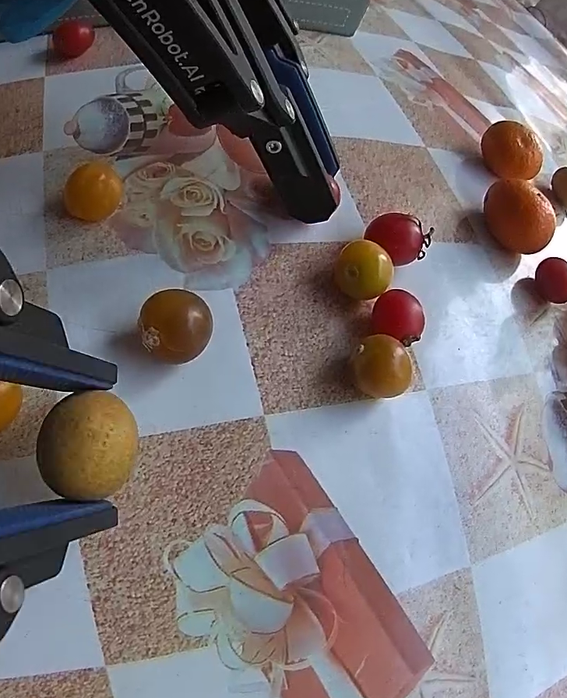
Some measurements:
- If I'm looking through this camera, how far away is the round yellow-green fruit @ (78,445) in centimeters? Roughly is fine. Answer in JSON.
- {"estimate_cm": 10}
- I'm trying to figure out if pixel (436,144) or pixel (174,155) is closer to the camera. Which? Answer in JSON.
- {"estimate": "pixel (174,155)"}
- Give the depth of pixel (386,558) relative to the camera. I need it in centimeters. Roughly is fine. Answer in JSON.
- {"estimate_cm": 14}
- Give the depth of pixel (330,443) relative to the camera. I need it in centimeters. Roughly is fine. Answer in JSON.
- {"estimate_cm": 15}
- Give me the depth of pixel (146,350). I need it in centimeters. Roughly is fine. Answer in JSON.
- {"estimate_cm": 15}
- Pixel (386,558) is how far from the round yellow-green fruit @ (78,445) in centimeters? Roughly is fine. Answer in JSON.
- {"estimate_cm": 10}
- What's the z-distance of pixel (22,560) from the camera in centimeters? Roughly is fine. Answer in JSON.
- {"estimate_cm": 7}
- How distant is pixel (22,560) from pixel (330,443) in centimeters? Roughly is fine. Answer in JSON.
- {"estimate_cm": 11}
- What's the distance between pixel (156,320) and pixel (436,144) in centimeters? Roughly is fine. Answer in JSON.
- {"estimate_cm": 20}
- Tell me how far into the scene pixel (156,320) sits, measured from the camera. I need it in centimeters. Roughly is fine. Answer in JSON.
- {"estimate_cm": 14}
